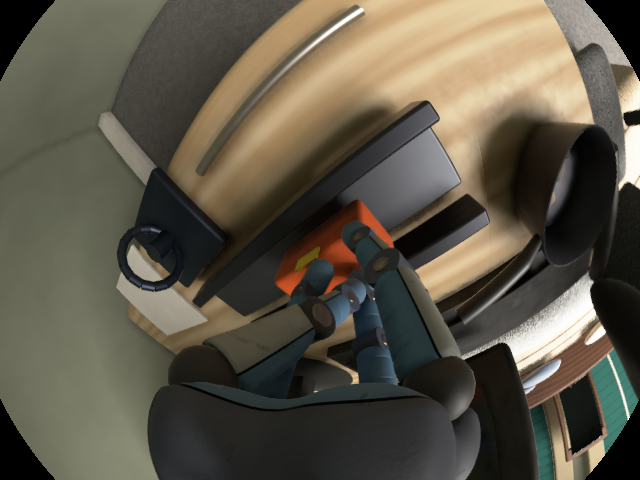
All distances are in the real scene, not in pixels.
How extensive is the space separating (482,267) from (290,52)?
383mm

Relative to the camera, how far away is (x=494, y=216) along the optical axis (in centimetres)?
22.2

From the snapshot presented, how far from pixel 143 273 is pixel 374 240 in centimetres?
53.3

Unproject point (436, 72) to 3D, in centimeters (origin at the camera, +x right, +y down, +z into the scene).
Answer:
(11.8, -16.9, 14.8)

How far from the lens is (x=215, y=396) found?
30 millimetres

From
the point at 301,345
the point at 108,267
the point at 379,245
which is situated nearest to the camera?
the point at 301,345

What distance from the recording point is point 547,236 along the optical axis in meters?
0.19

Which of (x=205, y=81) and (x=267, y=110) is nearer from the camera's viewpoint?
(x=267, y=110)

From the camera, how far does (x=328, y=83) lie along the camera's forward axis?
0.572 feet

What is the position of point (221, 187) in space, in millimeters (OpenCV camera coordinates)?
(-127, -68, 253)

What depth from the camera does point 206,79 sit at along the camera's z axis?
29.13 inches

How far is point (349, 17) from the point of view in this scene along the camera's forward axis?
0.396ft

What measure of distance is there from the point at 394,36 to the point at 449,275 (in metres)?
0.32

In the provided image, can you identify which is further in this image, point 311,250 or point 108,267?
point 108,267

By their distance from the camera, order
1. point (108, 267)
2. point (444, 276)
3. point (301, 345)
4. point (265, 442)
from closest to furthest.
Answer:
point (265, 442) → point (301, 345) → point (444, 276) → point (108, 267)

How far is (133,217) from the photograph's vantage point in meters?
0.88

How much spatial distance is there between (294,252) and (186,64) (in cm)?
121.9

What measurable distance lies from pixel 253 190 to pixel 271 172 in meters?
0.03

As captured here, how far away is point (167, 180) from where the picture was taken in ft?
0.79

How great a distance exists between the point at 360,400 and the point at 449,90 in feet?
0.84

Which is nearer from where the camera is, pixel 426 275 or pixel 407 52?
pixel 407 52

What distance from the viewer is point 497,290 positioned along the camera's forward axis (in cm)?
16.5

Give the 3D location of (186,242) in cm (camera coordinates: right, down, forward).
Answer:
(-20.6, 0.4, 28.8)
